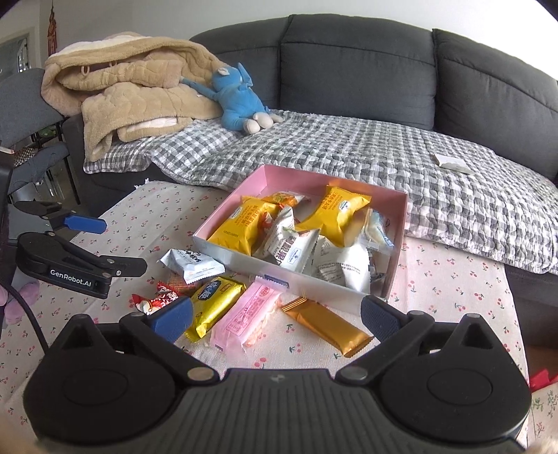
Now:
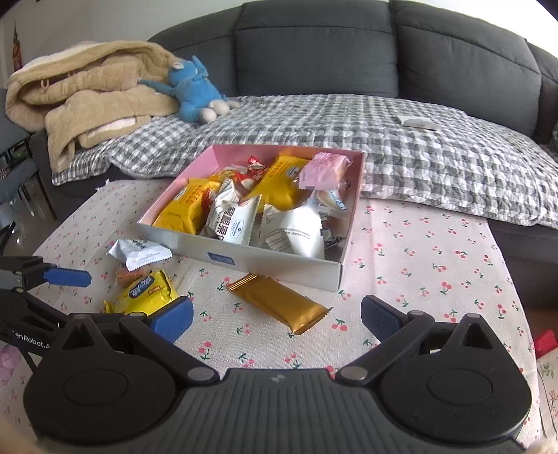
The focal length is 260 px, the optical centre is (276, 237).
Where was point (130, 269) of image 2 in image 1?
[187, 282]
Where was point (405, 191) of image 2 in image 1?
[437, 233]
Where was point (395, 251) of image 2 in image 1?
[425, 288]
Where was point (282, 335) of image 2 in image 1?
[329, 355]
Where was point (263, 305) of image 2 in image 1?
[315, 329]
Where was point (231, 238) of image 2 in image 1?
[287, 263]
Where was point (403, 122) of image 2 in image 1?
[441, 164]
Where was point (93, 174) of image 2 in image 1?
[130, 170]
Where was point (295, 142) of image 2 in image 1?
[342, 173]
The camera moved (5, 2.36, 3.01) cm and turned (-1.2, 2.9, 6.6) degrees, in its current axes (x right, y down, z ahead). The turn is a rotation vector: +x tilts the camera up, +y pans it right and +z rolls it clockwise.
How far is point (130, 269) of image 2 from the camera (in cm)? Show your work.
Same point in image 1: (187, 282)
Lens distortion: too large to triangulate
Depth: about 25.5 cm
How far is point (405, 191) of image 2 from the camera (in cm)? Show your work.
Same point in image 1: (437, 233)
Lens distortion: too large to triangulate
Depth: about 33.8 cm
